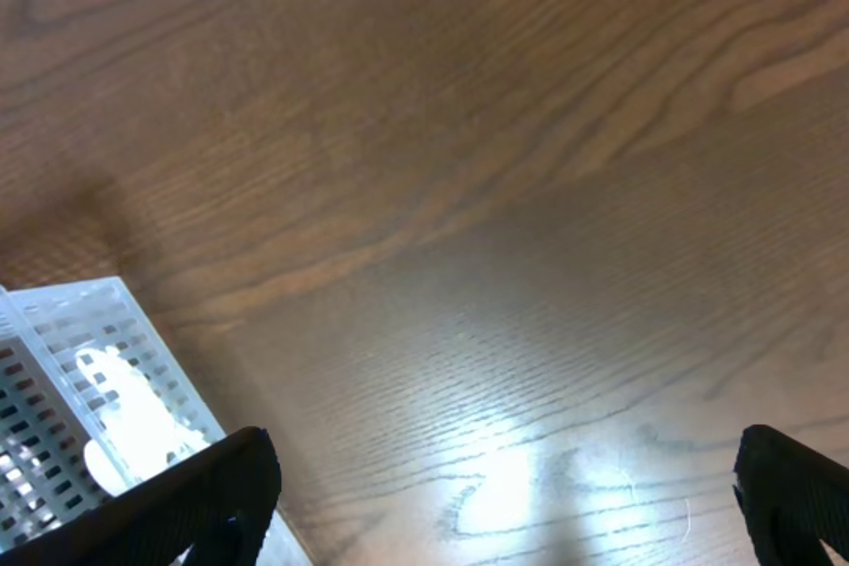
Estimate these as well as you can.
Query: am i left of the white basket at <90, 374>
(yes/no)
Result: no
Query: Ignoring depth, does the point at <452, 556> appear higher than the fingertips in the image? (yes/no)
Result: No.
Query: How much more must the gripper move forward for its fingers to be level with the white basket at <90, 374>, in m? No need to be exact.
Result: The white basket at <90, 374> is 0.19 m ahead.
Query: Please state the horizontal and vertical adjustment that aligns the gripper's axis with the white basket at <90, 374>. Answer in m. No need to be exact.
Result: Shift 0.25 m to the left and 0.11 m down.
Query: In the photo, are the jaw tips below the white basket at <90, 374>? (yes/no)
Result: Yes.
